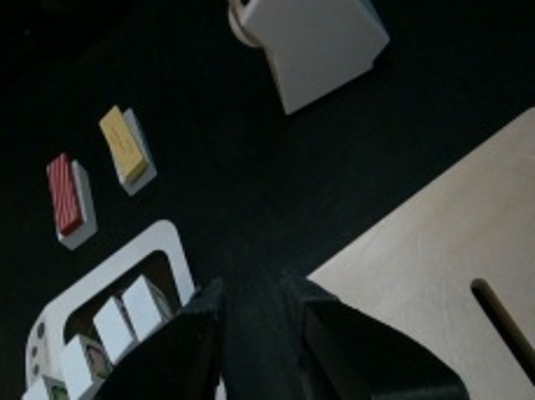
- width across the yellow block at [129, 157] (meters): 0.029
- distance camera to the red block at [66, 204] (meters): 0.401
